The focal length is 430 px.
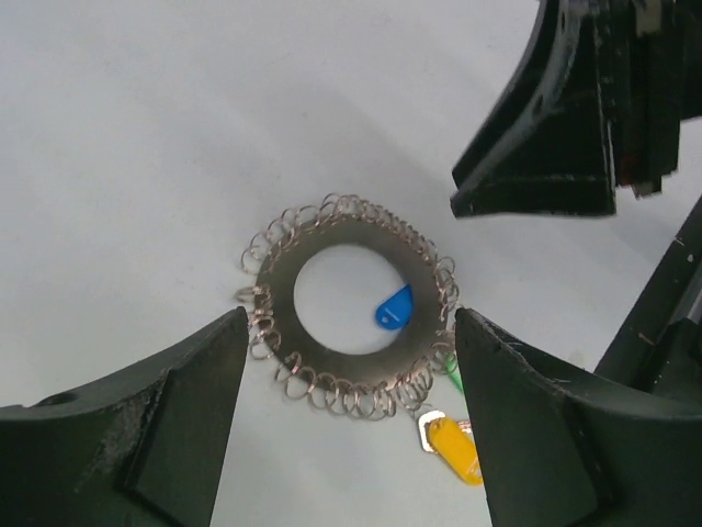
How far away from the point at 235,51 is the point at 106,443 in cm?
42.5

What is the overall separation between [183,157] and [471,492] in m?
0.321

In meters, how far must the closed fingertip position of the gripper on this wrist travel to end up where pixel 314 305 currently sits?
0.160

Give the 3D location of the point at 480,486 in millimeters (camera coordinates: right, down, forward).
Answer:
(81, 142, 274)

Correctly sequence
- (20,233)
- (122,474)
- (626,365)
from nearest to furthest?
(122,474)
(20,233)
(626,365)

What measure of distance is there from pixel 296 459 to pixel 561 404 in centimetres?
21.8

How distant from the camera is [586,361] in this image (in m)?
0.335

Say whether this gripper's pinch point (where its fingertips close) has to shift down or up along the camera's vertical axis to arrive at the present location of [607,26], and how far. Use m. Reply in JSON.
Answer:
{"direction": "up", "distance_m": 0.102}

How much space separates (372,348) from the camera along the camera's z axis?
301 mm

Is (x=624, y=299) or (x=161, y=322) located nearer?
(x=161, y=322)

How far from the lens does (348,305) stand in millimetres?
312

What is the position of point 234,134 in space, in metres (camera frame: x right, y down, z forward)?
(-0.103, -0.113, 0.364)

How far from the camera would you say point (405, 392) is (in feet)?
0.953

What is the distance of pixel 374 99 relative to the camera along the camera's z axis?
1.378 feet

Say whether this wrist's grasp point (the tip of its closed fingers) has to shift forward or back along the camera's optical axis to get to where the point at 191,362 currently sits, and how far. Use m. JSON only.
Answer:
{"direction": "back", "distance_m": 0.051}

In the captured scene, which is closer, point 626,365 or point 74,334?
point 74,334

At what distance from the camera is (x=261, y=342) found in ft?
0.939

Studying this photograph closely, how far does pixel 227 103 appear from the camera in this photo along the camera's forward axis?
1.243 ft

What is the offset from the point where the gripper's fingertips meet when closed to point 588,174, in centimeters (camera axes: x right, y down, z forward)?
(11.0, -6.1, 4.7)

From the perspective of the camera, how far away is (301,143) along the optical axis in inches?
14.73

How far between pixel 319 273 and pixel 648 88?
222mm

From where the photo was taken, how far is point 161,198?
0.322 meters

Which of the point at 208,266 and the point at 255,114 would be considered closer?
the point at 208,266

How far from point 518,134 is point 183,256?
23.0cm

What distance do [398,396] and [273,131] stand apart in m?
0.245

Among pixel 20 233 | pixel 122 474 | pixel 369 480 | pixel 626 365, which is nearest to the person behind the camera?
pixel 122 474

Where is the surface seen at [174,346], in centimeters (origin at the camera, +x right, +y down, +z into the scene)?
(-4.5, 2.0, 10.6)
